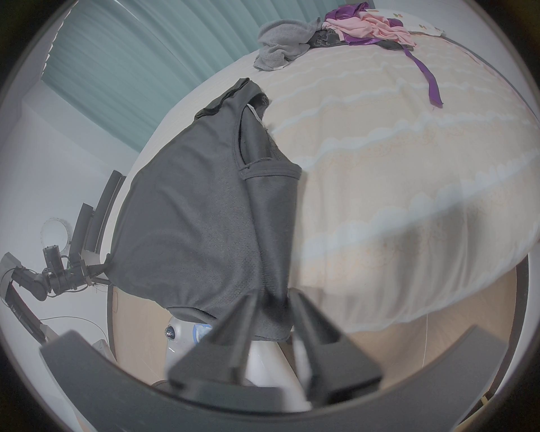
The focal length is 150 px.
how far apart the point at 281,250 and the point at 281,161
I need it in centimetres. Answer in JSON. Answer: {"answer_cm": 7.0}
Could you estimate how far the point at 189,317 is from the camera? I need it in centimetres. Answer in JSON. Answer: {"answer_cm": 13.3}
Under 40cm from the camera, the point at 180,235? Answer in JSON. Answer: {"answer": true}
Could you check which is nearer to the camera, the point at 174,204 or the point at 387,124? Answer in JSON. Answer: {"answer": "point at 387,124"}
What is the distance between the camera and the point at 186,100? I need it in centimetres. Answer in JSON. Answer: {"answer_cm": 74.2}
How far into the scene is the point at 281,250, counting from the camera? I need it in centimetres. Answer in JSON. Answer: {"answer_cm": 9.9}
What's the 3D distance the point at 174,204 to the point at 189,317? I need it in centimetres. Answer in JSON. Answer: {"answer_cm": 15.5}
